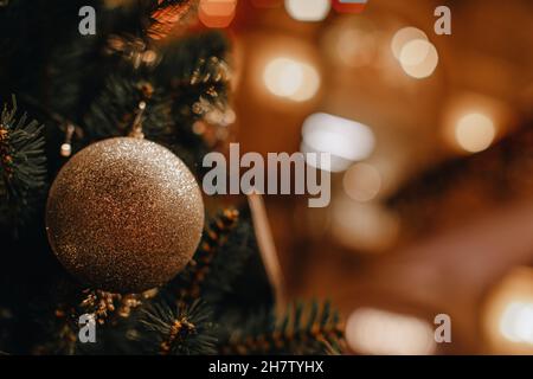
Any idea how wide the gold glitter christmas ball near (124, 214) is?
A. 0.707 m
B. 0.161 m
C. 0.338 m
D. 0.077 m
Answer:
D. 0.077 m
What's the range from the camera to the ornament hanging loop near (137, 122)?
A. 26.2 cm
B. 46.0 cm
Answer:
B. 46.0 cm
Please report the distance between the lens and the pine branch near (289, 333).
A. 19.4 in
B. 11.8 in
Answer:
A. 19.4 in
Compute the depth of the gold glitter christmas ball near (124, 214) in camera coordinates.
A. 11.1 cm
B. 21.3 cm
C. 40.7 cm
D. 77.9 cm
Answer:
C. 40.7 cm
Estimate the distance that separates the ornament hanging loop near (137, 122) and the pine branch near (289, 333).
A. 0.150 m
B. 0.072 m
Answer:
A. 0.150 m
